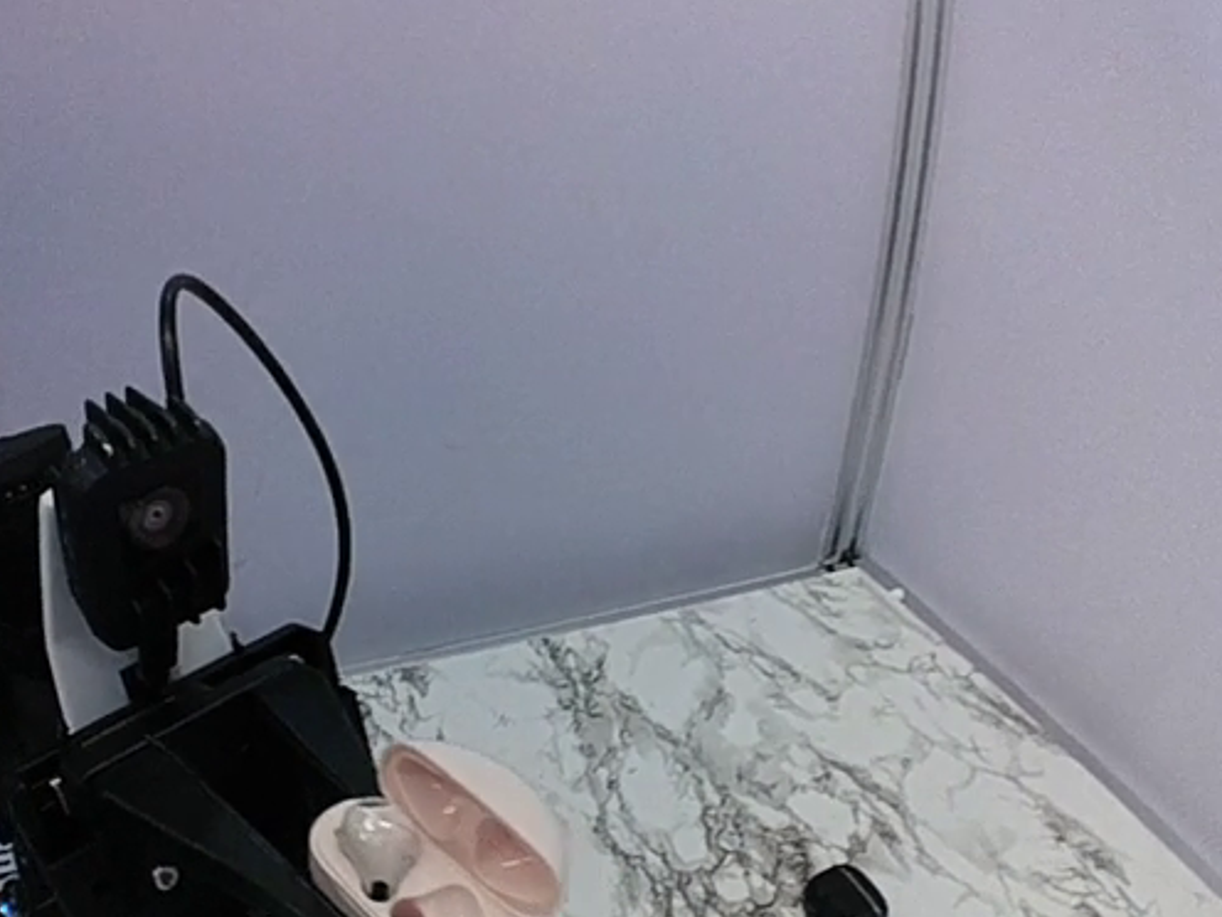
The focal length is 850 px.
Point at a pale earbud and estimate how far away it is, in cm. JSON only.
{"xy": [380, 841], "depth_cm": 15.8}
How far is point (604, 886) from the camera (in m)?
0.512
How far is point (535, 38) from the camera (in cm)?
54.3
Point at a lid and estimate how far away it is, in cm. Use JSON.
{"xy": [469, 799], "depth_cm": 15.8}
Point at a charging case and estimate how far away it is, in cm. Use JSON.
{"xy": [486, 878], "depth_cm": 15.6}
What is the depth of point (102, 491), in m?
0.154
